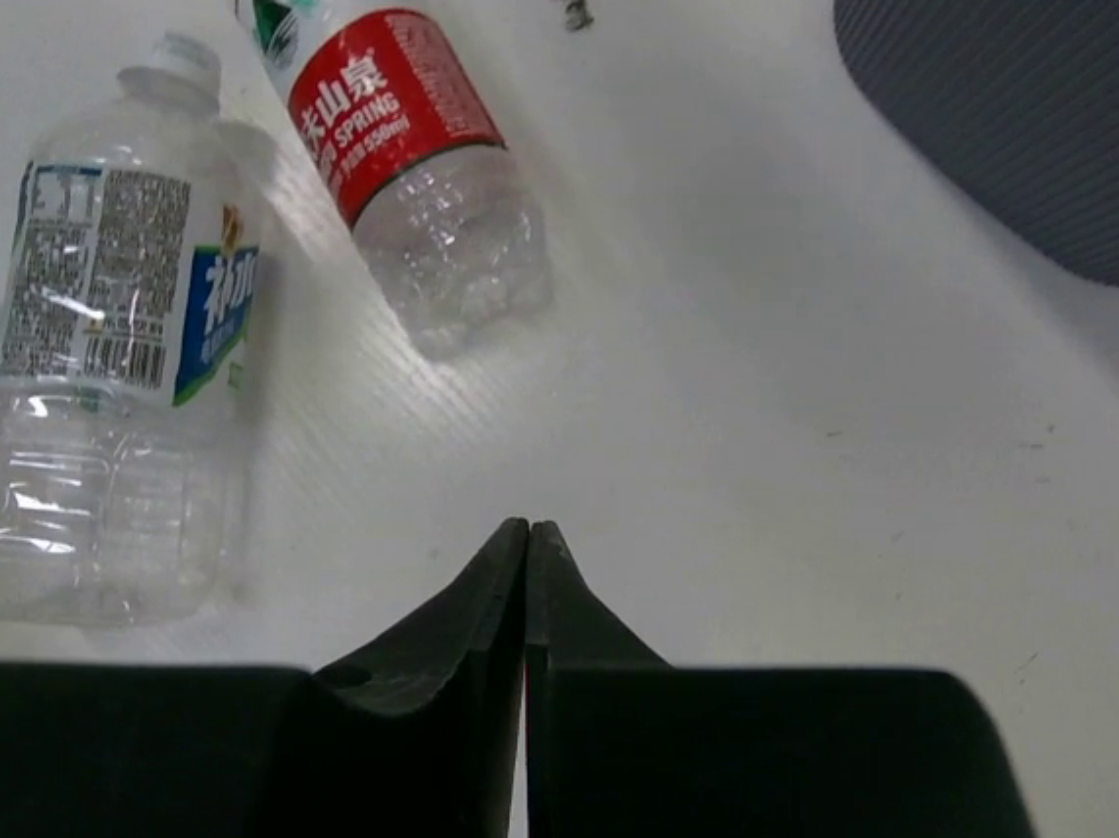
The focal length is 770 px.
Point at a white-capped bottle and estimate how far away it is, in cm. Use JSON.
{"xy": [106, 468], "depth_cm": 22.5}
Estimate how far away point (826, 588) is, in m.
0.29
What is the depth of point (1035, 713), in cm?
29.4
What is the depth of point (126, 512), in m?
0.23
